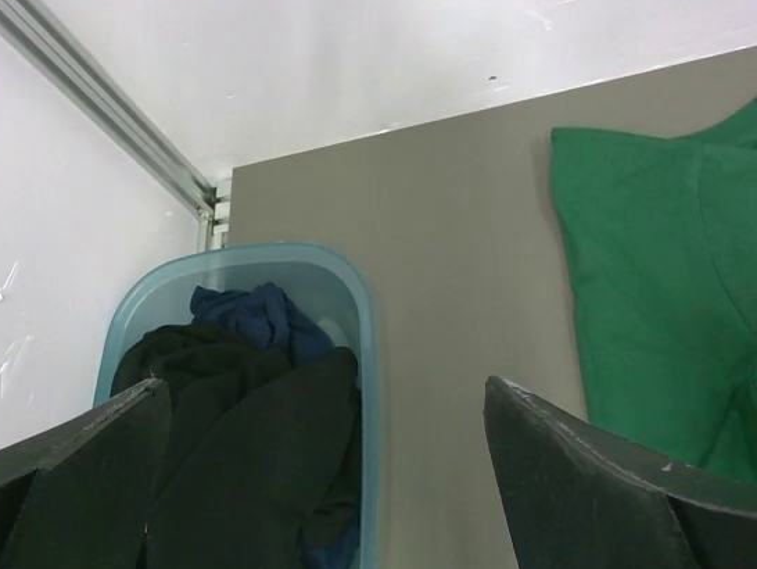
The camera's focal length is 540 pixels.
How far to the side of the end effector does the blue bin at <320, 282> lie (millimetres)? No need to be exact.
3 left
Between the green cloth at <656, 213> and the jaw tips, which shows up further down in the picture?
the jaw tips
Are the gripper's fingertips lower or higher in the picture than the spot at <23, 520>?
higher
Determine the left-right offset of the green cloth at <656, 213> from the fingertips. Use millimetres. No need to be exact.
263 right
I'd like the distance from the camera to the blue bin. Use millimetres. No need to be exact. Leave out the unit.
466
